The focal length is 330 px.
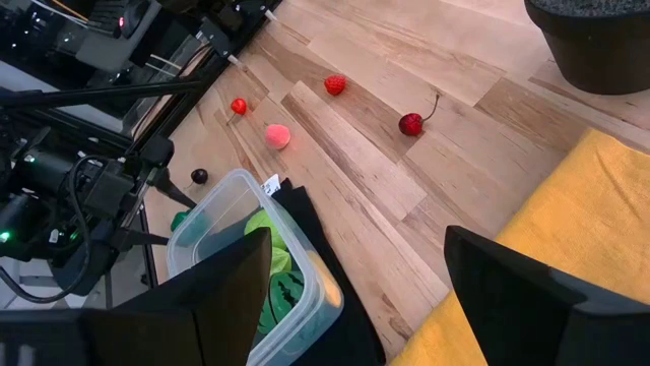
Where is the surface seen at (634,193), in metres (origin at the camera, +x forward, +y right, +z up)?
(0.208, 0.193, -0.006)

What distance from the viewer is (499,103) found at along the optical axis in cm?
29.6

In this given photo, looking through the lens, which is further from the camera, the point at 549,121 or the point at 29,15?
the point at 29,15

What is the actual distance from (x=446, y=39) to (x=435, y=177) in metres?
0.166

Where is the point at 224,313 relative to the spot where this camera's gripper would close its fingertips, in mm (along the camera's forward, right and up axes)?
(-39, -34, -9)

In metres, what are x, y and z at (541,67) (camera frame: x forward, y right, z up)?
(0.286, 0.184, 0.102)

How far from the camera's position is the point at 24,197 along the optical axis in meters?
0.331

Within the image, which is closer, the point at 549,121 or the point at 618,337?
the point at 618,337

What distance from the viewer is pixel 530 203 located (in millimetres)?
235

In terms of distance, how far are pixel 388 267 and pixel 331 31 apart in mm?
361

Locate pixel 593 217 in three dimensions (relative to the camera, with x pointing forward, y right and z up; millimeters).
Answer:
(215, 172, -22)

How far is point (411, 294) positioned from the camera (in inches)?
10.74

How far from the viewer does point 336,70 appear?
0.443 meters

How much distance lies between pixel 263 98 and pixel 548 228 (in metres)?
0.422

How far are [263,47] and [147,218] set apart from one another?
36.3 cm

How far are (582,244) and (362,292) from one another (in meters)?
0.171

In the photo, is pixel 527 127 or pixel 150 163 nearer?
pixel 527 127

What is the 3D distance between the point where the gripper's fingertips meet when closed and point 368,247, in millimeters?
208

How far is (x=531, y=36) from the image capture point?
304 millimetres

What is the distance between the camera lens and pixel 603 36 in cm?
18.8

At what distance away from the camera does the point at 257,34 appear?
2.030 feet

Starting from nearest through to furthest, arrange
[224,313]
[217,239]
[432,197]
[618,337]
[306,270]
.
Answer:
1. [618,337]
2. [224,313]
3. [306,270]
4. [432,197]
5. [217,239]

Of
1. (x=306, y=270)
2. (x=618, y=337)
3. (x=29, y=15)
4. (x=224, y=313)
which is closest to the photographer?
(x=618, y=337)

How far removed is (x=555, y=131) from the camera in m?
0.260

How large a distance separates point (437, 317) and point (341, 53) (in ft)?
1.158

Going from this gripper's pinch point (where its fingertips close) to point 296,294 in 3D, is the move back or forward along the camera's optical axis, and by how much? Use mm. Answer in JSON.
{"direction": "forward", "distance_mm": 155}

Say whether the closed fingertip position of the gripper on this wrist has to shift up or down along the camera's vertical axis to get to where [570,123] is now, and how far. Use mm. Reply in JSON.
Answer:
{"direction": "up", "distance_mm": 66}
